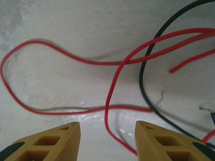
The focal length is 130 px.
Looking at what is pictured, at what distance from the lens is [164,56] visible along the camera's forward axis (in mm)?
113

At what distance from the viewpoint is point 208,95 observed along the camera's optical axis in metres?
0.11

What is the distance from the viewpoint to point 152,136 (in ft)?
0.23

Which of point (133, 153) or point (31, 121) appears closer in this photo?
point (133, 153)

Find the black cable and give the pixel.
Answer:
[141,77]

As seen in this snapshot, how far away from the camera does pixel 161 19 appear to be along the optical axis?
107 mm

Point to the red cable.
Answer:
(122, 62)

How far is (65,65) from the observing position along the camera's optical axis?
0.14 m

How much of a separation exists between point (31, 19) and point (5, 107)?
133 mm

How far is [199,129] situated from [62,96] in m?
0.14

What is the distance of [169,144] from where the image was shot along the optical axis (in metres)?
0.07

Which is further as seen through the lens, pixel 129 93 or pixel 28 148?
pixel 129 93

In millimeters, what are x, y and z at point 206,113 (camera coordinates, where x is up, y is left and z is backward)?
(-29, -86, -112)

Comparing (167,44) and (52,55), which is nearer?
(167,44)

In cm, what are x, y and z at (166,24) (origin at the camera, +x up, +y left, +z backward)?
(4.4, -4.8, -10.5)

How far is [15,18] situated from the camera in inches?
5.85

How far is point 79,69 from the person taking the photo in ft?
0.46

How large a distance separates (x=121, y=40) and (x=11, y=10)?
0.429ft
